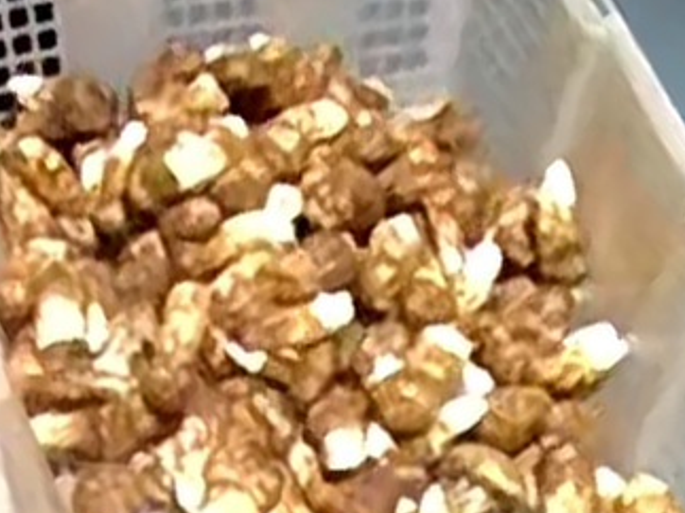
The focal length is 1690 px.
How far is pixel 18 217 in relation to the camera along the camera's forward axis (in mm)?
931

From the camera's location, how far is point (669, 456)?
0.831m

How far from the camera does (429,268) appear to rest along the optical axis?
2.900 ft

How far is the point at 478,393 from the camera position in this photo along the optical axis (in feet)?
2.690

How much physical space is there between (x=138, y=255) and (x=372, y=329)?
12.8 centimetres

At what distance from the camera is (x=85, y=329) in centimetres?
84.6

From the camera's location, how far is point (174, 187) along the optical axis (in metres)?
0.855

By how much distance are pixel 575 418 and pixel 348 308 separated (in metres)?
0.125

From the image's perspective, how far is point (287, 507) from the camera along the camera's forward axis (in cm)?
81.1

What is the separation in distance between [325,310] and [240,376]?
0.177ft

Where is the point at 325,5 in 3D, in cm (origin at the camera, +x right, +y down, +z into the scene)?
(-1.1, -14.8, 100.5)

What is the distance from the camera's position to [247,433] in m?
0.843

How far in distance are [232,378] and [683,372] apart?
0.220m

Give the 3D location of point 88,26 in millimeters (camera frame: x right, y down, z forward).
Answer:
(-145, -131, 963)

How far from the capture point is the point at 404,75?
103.1 centimetres

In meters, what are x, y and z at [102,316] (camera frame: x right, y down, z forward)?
(-0.123, 0.031, 0.858)

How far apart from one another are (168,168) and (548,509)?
0.254 m

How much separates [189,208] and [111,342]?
79mm
